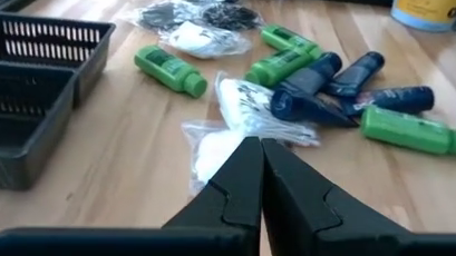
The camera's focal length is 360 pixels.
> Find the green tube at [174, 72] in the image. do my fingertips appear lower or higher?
The fingertips are lower in the image.
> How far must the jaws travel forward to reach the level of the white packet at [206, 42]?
Estimated 38.4 cm.
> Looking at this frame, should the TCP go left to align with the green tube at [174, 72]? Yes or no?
yes
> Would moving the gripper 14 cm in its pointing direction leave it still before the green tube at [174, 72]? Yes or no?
yes
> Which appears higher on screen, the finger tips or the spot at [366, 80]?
The spot at [366, 80] is higher in the photo.
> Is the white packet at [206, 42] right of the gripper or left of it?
My answer: left.
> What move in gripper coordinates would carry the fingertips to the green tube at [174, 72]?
The gripper should go 6.9 cm to the left, 5.9 cm down and 29.7 cm forward.
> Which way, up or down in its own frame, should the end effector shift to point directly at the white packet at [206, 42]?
Move down.
